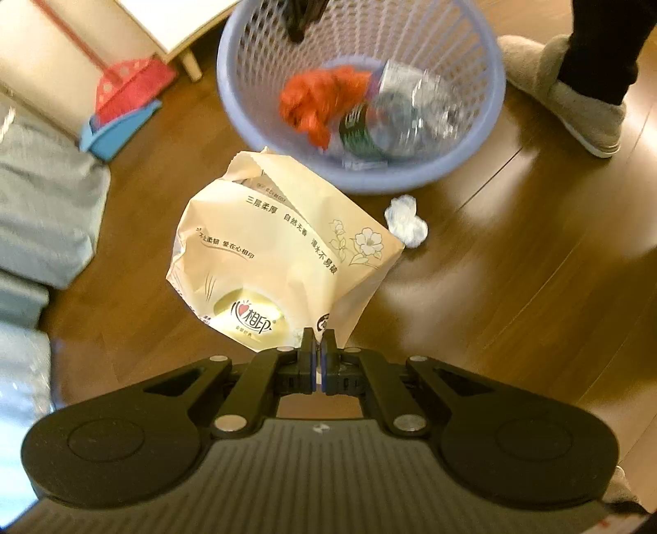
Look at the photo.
Please report how much more distance separates the camera from point (194,173) than from point (530,375). (in cm) Format: JSON
=> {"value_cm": 28.0}
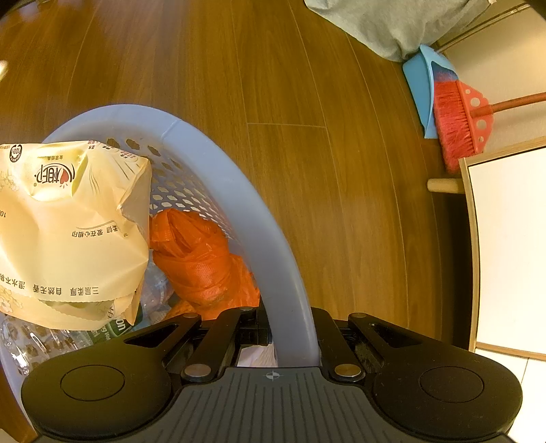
Please report how much more distance separates the camera from point (309,44) than from point (302,377). (in cm) Format: JSON
=> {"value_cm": 32.7}
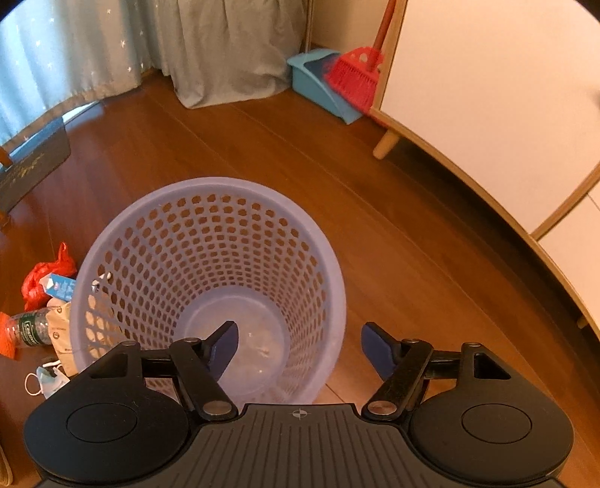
Please report how much more distance separates the camera from point (307,75) than from point (421,422). (in cm) Format: JSON
=> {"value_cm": 60.9}
